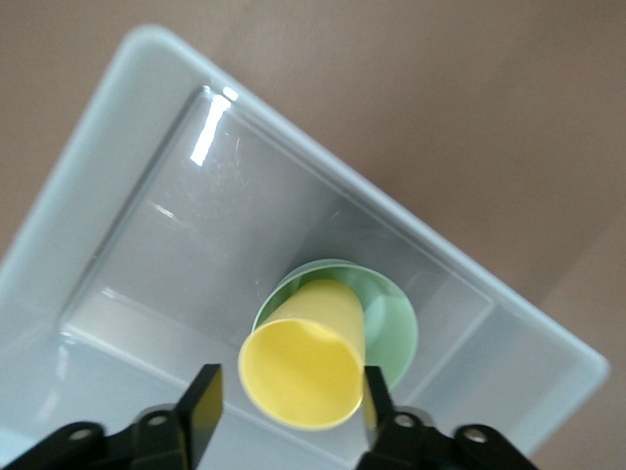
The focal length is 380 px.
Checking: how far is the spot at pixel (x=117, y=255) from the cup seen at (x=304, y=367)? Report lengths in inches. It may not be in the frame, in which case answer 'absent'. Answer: ~6.4 in
